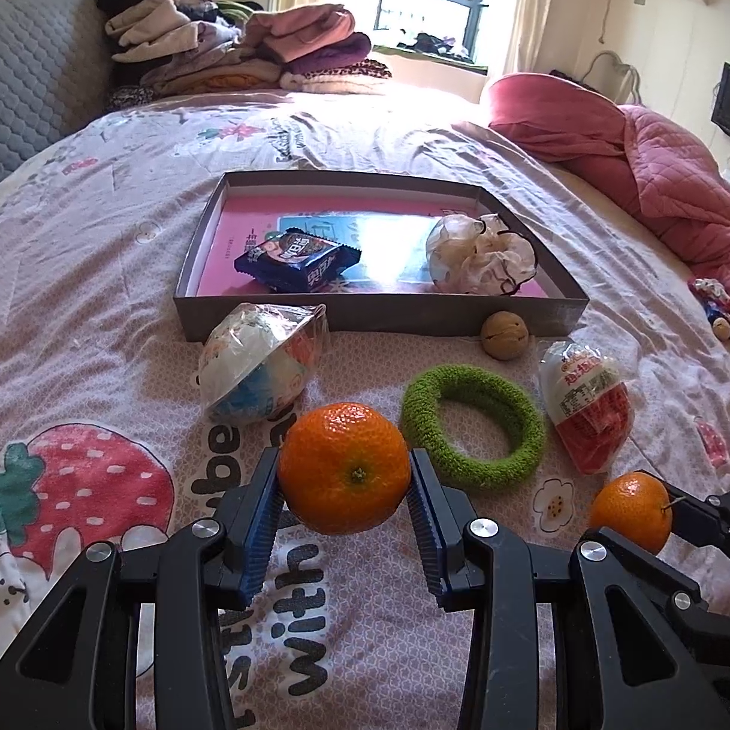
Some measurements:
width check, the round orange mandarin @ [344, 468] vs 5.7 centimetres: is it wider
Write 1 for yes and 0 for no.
0
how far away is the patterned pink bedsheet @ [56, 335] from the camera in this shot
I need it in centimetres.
20.1 centimetres
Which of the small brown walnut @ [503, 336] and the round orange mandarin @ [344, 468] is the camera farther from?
the small brown walnut
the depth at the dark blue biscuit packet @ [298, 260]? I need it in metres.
0.235 metres
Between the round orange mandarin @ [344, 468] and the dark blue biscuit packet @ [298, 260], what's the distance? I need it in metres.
0.173 metres
